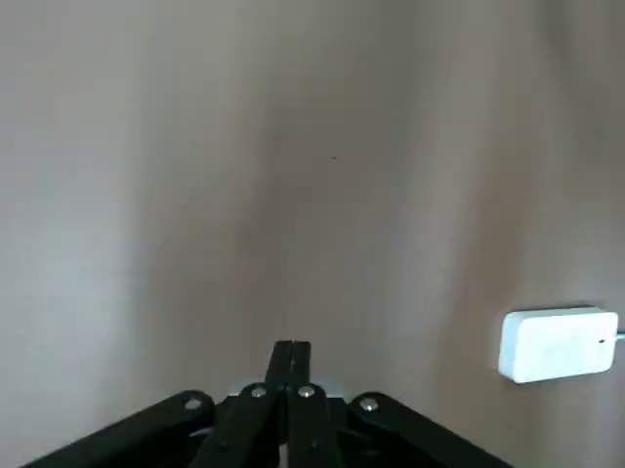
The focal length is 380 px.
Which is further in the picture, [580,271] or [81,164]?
[580,271]

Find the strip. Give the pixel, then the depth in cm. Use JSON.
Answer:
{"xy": [558, 343], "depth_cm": 49.9}

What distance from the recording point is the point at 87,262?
32.9cm

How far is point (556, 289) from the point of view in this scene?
0.527 metres

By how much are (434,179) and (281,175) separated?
7.17 inches

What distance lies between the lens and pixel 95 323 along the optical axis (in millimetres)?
336

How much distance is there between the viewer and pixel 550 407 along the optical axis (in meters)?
0.549

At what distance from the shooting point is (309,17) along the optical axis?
36.8 centimetres

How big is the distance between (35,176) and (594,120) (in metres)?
0.656

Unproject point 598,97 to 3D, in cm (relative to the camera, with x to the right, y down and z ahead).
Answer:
(38.7, -19.3, 51.2)

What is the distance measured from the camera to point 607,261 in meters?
0.556

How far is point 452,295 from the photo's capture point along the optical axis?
0.468 metres

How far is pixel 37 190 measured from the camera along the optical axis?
0.309m

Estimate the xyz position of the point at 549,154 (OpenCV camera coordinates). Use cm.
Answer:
(30.9, -11.2, 49.4)

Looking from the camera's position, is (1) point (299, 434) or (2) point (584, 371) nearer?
(1) point (299, 434)

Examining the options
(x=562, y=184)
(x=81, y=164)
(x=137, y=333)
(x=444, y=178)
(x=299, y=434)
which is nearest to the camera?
(x=299, y=434)

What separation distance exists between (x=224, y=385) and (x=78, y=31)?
13.49 inches

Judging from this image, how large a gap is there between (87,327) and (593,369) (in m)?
0.632
